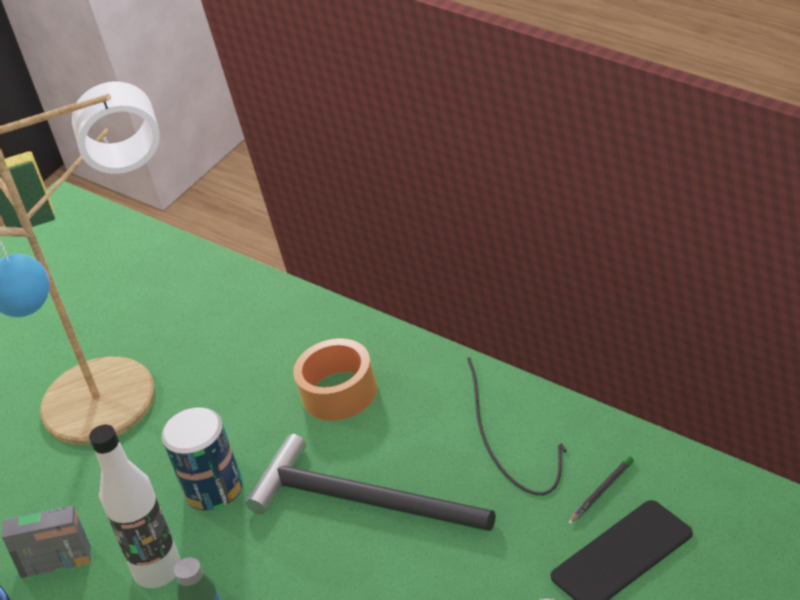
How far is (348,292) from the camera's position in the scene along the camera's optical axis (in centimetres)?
379.9

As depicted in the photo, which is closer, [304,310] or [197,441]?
[197,441]

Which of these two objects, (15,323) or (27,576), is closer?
(27,576)

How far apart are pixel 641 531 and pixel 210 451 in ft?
1.69

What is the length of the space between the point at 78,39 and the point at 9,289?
5.364 ft

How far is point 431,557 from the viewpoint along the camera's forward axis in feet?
8.89

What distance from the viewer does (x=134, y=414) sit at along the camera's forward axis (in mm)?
2971

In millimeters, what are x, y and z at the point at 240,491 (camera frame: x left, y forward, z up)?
(193, 2844, -232)

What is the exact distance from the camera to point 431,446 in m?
2.84

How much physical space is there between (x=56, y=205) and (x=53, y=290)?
0.49m

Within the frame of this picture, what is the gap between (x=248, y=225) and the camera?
174.26 inches

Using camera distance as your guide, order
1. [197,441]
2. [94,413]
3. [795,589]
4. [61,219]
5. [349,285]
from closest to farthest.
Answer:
[795,589] < [197,441] < [94,413] < [61,219] < [349,285]

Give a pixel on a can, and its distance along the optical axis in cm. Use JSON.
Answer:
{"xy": [202, 459], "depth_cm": 277.5}

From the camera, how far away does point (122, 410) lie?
2982 millimetres

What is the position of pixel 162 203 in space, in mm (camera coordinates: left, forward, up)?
(455, 4499, 185)

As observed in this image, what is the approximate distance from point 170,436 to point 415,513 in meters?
0.31

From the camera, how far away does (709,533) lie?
2.65 m

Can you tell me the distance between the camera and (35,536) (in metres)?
2.77
